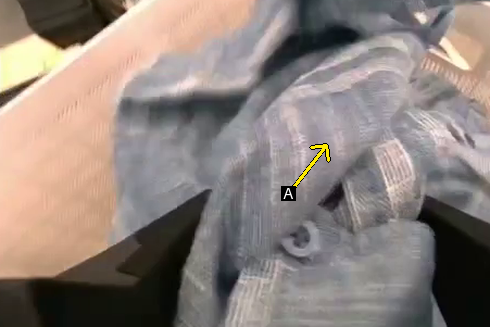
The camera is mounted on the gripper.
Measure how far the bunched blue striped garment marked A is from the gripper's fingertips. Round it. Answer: about 3 cm
